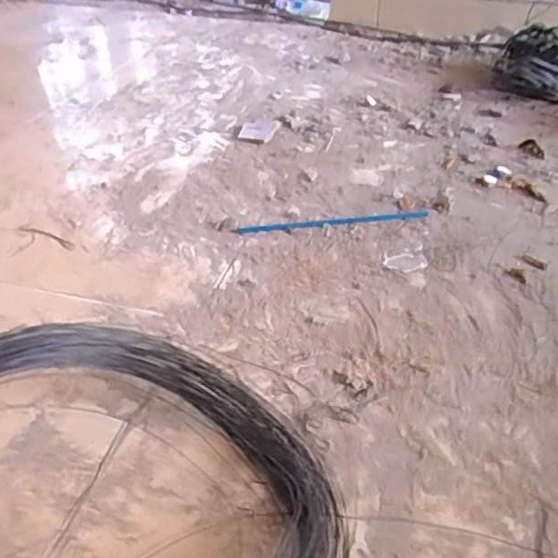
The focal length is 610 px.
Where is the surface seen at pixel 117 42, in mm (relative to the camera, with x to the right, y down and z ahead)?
(-414, -604, 1588)

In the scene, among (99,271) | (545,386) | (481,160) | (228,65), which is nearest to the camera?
(545,386)

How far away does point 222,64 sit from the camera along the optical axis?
55.42 inches

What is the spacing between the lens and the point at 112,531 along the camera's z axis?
1.510 feet

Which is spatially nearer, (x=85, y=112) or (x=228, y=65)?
(x=85, y=112)

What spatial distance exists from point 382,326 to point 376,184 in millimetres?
333

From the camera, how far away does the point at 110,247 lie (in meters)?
0.789

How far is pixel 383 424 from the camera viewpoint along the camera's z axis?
54.2cm

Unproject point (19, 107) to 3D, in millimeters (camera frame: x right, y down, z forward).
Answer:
(-501, -332, 1200)

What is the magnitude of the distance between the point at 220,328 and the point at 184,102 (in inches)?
26.99

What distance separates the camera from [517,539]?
450 millimetres

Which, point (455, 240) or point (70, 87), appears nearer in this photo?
point (455, 240)

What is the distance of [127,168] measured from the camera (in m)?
0.981

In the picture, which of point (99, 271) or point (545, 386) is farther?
point (99, 271)

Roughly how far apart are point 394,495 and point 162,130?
0.821 m

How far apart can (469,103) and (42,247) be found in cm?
84.4

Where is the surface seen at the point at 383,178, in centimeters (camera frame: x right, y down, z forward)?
(16.2, -15.5, 93.8)

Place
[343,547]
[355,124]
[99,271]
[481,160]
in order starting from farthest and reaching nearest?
[355,124] → [481,160] → [99,271] → [343,547]

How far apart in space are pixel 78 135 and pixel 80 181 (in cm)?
20.6

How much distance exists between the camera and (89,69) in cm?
139.0

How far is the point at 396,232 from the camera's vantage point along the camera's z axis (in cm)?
80.6

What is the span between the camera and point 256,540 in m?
0.451

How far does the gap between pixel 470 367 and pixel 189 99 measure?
0.848 meters
